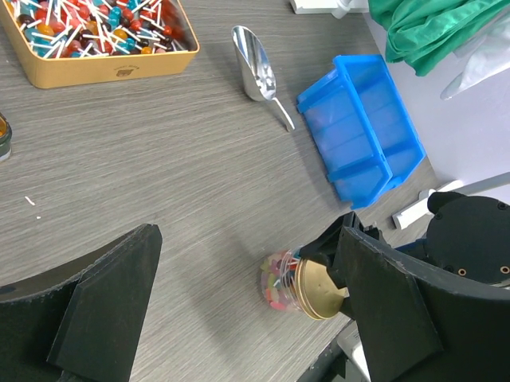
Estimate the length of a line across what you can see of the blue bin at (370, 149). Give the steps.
Real span ≈ 17.8 cm
Edges: (317, 147), (404, 108)
Span in the image = √((404 − 317)² + (147 − 108)²) = 95 px
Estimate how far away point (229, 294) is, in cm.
38.7
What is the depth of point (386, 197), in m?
0.657
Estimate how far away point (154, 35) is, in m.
0.404
